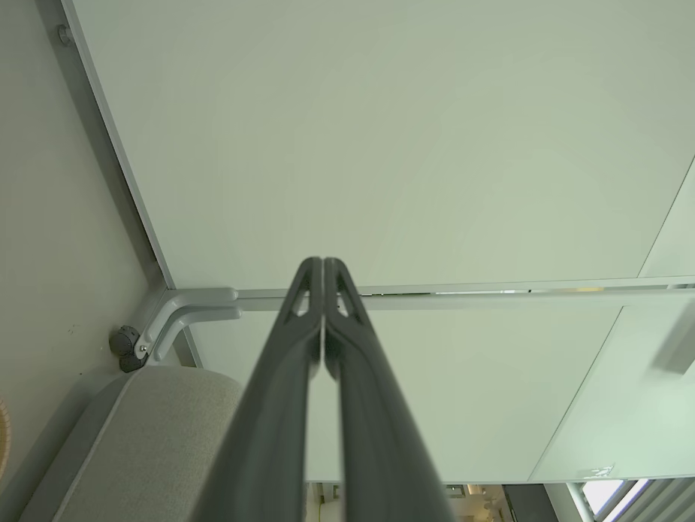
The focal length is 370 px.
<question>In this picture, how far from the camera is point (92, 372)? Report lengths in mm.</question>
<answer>~701 millimeters.</answer>
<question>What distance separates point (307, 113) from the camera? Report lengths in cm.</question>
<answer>~67.1 centimeters.</answer>
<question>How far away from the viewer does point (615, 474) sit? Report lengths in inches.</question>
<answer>~59.1 inches.</answer>
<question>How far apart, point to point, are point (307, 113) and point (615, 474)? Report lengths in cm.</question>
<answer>~177.2 centimeters.</answer>
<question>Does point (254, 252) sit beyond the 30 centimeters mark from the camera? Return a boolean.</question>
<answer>True</answer>
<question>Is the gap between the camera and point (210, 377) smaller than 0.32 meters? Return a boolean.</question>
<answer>False</answer>
